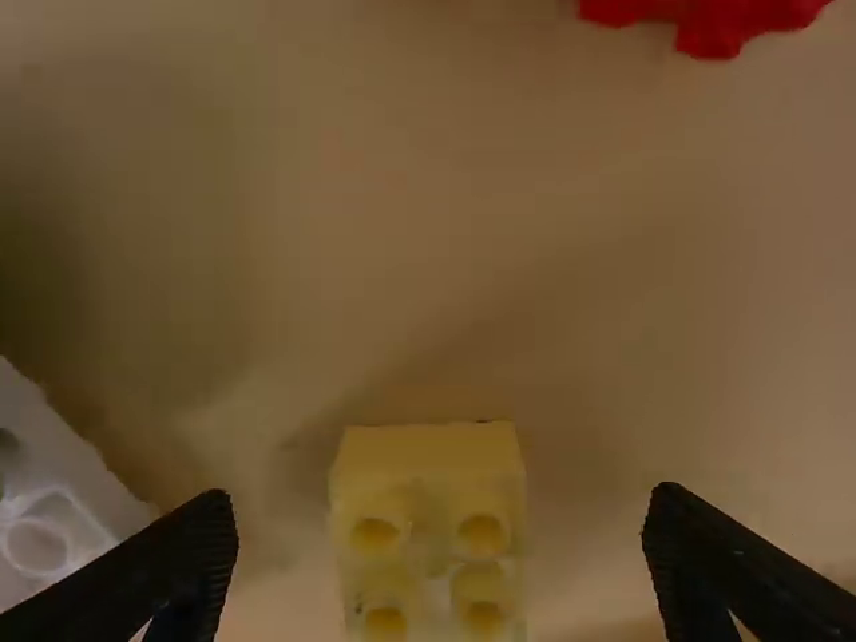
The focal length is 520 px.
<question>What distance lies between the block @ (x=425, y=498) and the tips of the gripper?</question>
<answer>1.2 cm</answer>
